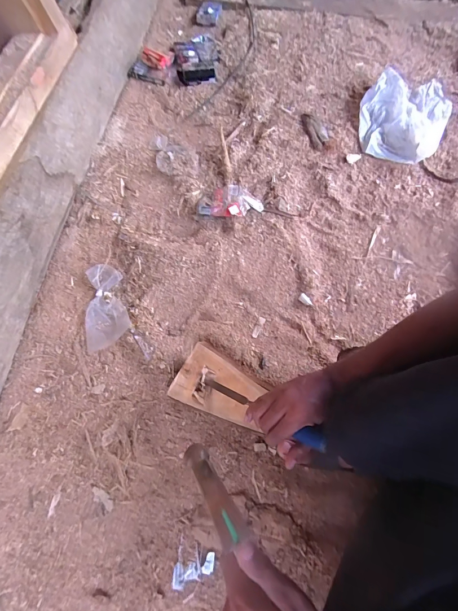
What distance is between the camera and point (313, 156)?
732 millimetres

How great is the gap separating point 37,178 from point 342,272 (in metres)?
0.623

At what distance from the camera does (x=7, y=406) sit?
569 mm

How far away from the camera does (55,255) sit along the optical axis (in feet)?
2.224

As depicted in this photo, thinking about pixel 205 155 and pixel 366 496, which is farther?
pixel 205 155

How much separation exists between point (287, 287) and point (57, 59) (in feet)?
2.163

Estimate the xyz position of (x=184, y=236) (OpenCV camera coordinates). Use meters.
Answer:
(-0.098, -0.151, 0.706)

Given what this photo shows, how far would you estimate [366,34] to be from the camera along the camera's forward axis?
89.5 cm

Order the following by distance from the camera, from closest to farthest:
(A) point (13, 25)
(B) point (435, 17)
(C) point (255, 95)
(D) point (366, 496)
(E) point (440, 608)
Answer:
(E) point (440, 608) → (D) point (366, 496) → (A) point (13, 25) → (C) point (255, 95) → (B) point (435, 17)

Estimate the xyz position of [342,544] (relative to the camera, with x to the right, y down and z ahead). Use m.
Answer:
(0.167, 0.351, 0.469)

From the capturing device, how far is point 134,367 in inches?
23.49

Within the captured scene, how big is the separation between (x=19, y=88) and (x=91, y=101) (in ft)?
0.602

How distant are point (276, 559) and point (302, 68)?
109.6cm

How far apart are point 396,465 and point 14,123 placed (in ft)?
2.667

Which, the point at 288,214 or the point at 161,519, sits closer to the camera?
the point at 161,519

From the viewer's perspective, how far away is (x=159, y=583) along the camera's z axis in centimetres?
47.5

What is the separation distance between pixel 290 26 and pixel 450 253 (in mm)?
804

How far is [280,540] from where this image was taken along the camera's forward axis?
0.480 meters

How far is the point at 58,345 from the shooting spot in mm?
603

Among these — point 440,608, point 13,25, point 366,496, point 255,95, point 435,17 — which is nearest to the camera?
point 440,608

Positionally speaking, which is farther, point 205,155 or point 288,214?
point 205,155

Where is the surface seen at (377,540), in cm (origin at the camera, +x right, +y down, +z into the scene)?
(17.7, 28.0, 38.1)

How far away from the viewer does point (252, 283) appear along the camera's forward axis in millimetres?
638
